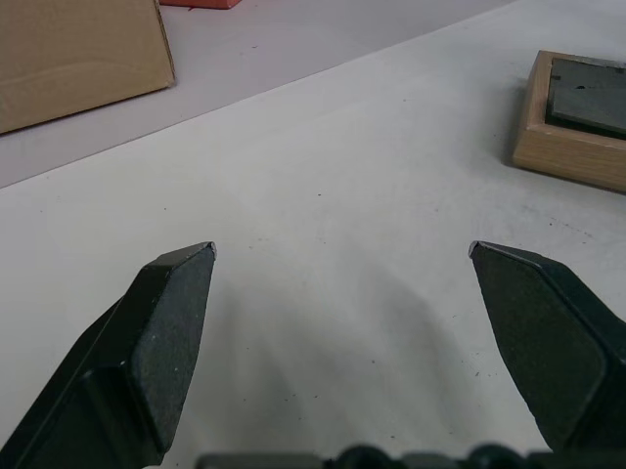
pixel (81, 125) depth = 260 millimetres
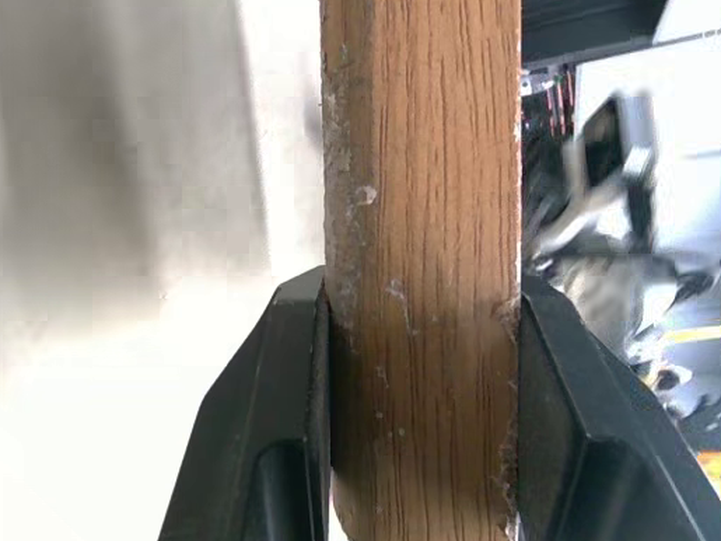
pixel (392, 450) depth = 77 millimetres
